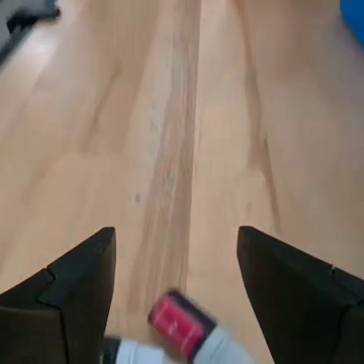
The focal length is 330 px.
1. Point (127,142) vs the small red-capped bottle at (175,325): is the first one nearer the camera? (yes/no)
No.
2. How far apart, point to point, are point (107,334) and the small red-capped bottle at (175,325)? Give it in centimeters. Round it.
3 centimeters.
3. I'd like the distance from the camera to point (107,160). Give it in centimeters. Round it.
21 centimeters.
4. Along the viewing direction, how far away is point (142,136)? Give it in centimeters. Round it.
22 centimeters.
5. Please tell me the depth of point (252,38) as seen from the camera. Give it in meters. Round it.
0.32 meters.
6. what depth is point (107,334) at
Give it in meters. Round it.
0.14 meters.
